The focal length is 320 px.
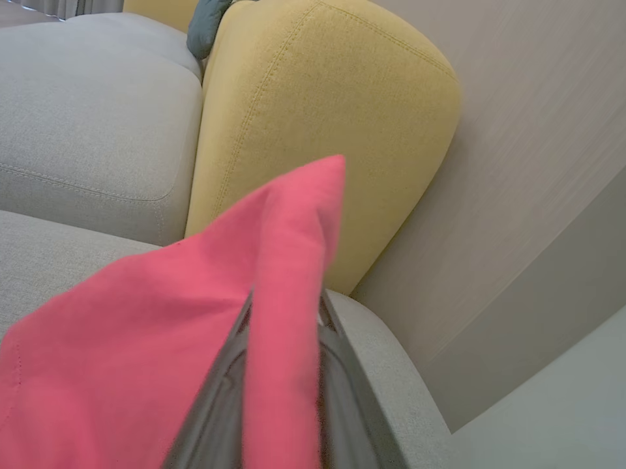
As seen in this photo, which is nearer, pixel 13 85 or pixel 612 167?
pixel 612 167

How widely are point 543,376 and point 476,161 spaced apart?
0.34 metres

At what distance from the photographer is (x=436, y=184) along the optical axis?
0.51 metres

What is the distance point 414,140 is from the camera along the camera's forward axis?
0.43 m

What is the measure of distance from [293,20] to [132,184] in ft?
1.03

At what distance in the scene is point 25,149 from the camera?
40.1 centimetres

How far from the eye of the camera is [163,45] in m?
1.40

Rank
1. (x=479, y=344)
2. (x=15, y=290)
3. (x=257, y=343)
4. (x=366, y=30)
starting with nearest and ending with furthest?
1. (x=257, y=343)
2. (x=15, y=290)
3. (x=366, y=30)
4. (x=479, y=344)

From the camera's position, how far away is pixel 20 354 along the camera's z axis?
16.3cm

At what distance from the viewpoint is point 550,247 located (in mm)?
355

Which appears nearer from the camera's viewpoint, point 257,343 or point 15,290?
point 257,343

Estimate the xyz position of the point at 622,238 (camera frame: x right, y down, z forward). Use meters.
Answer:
(0.341, 0.004, 0.372)

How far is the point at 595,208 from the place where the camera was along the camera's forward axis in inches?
13.27

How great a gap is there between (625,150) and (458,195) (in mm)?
180

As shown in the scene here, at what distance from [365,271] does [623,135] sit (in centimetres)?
34.7

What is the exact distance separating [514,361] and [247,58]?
0.54 m

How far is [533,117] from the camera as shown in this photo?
1.341 ft

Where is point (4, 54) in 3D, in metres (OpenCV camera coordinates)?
(-0.594, -0.352, 0.571)

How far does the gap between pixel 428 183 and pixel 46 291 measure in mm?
464

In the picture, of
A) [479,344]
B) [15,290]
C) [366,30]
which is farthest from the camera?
[479,344]

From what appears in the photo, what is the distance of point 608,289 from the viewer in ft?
1.41

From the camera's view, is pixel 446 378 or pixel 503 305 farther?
pixel 446 378

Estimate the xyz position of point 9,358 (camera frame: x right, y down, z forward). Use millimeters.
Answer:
(-176, 71, 162)
